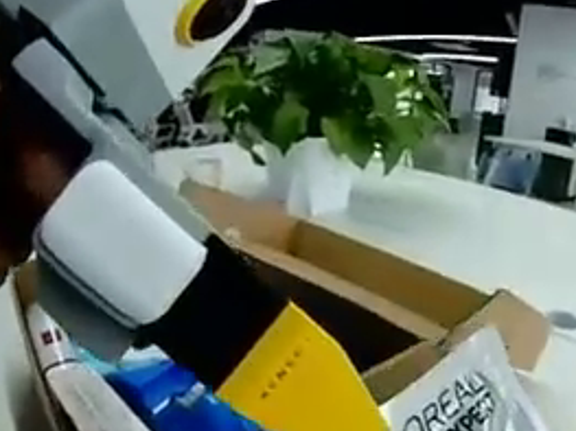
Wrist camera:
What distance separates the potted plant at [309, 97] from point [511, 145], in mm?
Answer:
around 3375 mm
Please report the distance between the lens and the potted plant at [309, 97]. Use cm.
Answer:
around 65.5 cm
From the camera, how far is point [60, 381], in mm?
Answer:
around 214 mm
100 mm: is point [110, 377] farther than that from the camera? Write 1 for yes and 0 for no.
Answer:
1
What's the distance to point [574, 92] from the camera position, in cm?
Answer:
around 451.0 cm
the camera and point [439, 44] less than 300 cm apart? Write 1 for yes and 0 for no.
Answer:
0
